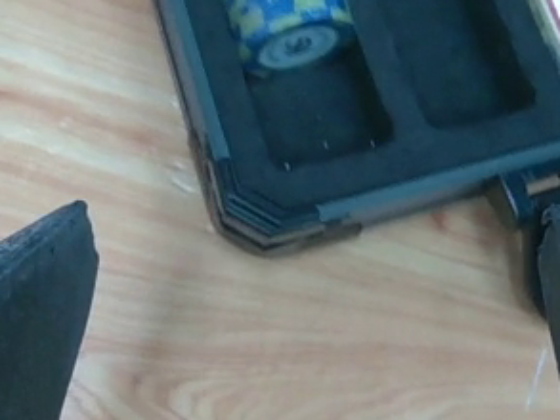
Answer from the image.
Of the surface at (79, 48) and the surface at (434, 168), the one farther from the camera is the surface at (79, 48).
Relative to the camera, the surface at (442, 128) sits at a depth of 11.1 inches.
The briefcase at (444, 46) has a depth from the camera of 11.4 inches.
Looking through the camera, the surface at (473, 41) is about 11.4 inches away.
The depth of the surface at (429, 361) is 11.6 inches.
